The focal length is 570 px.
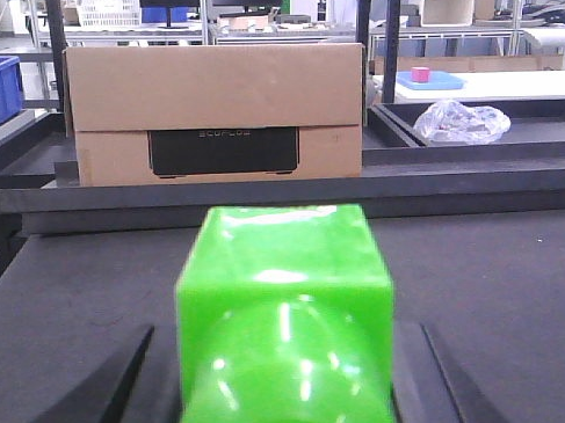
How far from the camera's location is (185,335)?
0.291 ft

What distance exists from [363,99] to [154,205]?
37.2 centimetres

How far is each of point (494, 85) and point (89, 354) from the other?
6.476ft

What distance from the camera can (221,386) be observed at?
78mm

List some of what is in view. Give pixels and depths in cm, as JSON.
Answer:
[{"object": "green block", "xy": [284, 270], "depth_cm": 9.1}, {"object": "cardboard box", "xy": [216, 107], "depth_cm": 87.4}]

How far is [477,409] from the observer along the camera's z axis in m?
0.086

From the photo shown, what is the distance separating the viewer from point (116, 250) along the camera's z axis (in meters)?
0.846

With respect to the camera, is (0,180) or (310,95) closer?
(310,95)

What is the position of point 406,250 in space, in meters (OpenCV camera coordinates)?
(0.182, 0.057, 0.845)

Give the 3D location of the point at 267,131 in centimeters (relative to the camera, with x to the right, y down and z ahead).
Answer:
(-2.4, -12.7, 89.9)

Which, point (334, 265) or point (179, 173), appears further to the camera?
point (179, 173)

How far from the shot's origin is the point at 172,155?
2.914ft

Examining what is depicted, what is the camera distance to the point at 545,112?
6.151 ft

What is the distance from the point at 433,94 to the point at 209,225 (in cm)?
205.1

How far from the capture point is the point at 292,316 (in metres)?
0.084

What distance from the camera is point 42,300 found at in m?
0.721

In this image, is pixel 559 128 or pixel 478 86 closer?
pixel 559 128

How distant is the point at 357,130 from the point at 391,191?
114 millimetres
